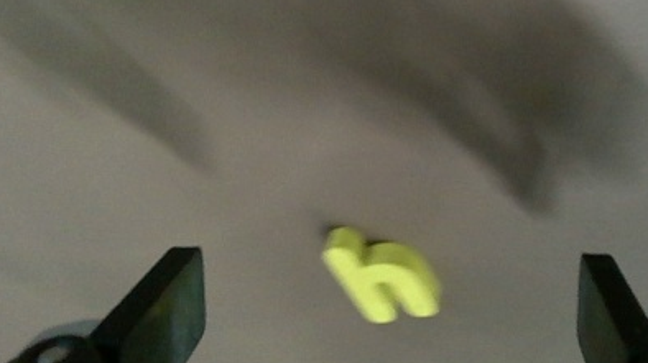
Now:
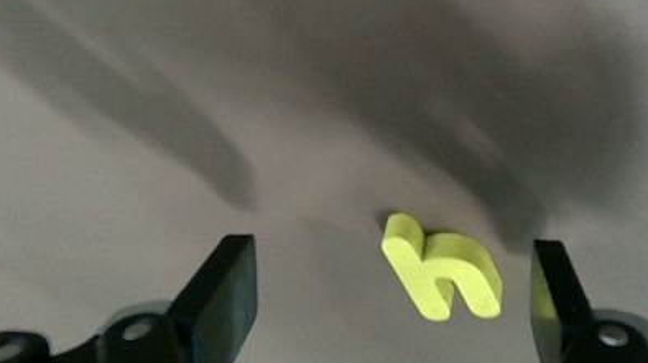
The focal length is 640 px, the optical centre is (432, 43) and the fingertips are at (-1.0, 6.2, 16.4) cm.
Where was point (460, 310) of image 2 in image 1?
[407, 312]
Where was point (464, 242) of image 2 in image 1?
[400, 248]
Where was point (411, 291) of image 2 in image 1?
[354, 297]
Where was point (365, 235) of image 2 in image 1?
[315, 244]
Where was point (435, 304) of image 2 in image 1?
[380, 306]
